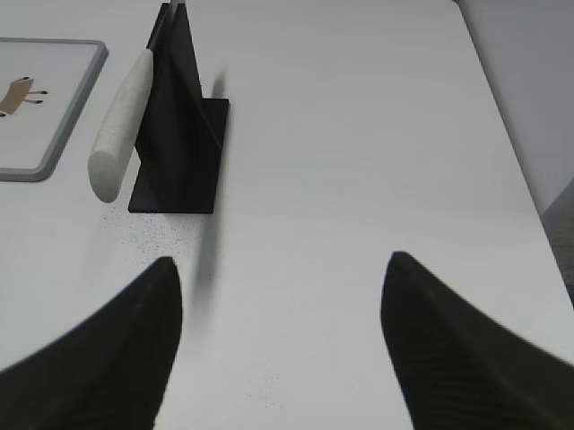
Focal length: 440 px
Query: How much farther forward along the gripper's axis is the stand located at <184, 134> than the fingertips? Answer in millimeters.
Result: 297 mm
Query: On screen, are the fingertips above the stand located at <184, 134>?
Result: No
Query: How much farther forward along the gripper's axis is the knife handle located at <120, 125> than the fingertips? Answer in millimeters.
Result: 167 mm
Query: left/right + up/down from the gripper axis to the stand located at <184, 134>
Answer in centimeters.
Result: Left 8.7 cm, down 4.1 cm
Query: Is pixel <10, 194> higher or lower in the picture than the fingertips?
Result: Higher
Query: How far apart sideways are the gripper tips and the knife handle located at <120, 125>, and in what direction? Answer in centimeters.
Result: Left 9.7 cm
